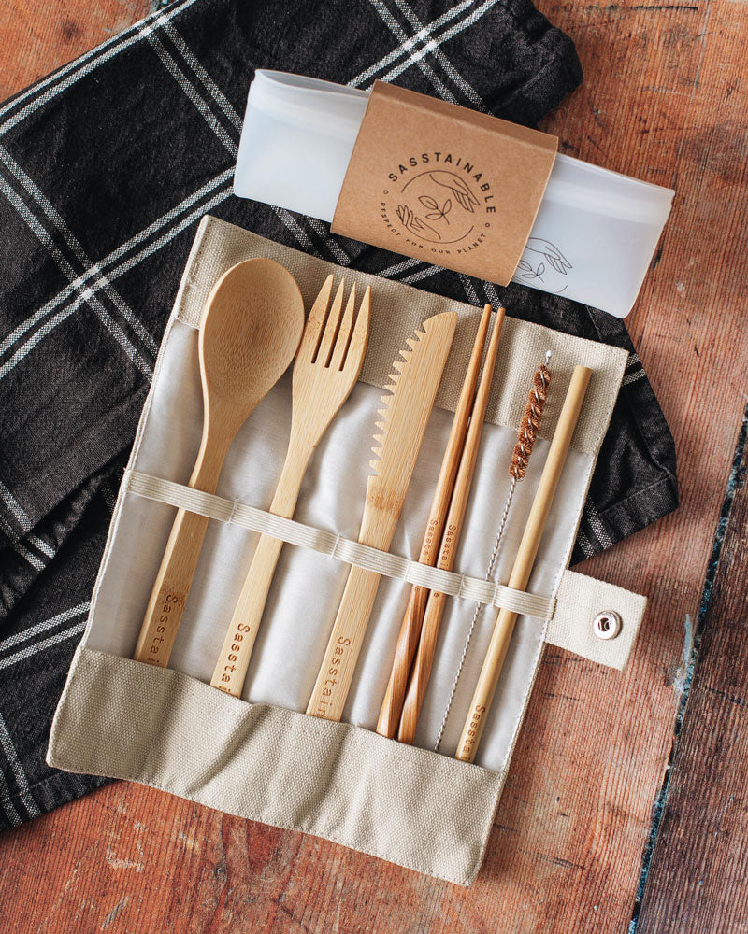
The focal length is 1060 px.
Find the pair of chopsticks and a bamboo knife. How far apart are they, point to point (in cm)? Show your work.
Pair of chopsticks: pixel (440, 540), depth ≈ 42.9 cm
Bamboo knife: pixel (382, 500), depth ≈ 42.6 cm
Offset in the image plane ≈ 2.9 cm
Depth offset = 42.9 - 42.6 = 0.3 cm
Total distance = sqrt(offset in the image plane^2 + depth offset^2) = sqrt(2.9^2 + 0.3^2) = 2.9 cm
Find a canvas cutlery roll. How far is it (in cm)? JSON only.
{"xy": [314, 576], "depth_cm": 43.0}
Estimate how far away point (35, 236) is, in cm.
44.3
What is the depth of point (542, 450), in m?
0.438
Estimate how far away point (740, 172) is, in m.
0.457
